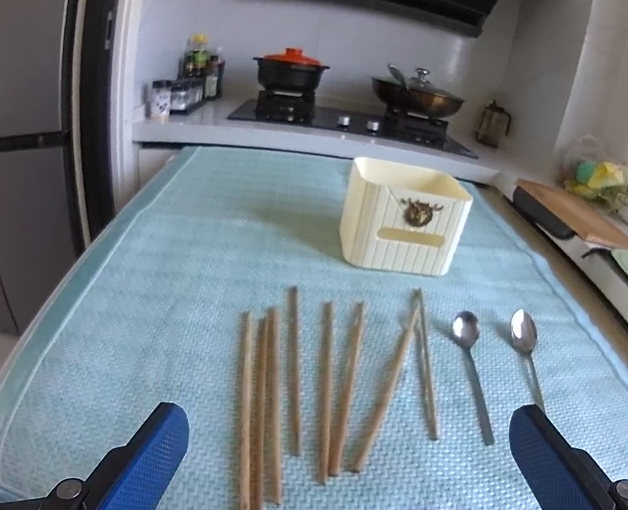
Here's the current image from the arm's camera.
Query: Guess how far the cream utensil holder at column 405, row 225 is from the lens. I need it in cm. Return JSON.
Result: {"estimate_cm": 50}
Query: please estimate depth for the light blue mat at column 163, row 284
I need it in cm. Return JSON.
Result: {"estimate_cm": 45}
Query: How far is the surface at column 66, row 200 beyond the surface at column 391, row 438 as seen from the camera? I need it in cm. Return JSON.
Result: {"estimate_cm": 64}
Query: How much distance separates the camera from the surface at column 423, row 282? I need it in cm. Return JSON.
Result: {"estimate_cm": 52}
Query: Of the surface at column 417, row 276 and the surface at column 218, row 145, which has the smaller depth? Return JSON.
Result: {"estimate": "surface at column 417, row 276"}
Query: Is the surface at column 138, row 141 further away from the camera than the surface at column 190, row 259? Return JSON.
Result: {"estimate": true}
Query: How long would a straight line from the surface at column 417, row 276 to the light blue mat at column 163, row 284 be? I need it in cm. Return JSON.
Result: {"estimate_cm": 35}
